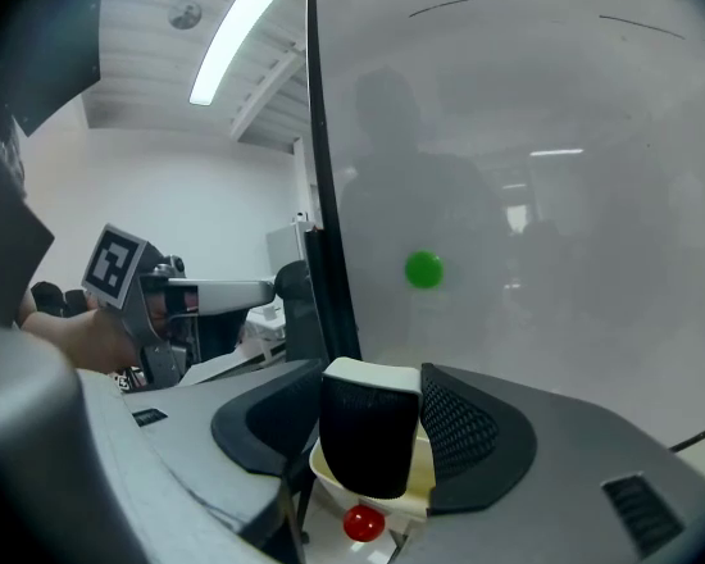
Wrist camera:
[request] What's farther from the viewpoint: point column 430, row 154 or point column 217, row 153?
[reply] point column 217, row 153
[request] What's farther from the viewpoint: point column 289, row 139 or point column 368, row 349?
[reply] point column 289, row 139
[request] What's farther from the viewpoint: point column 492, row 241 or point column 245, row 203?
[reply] point column 245, row 203
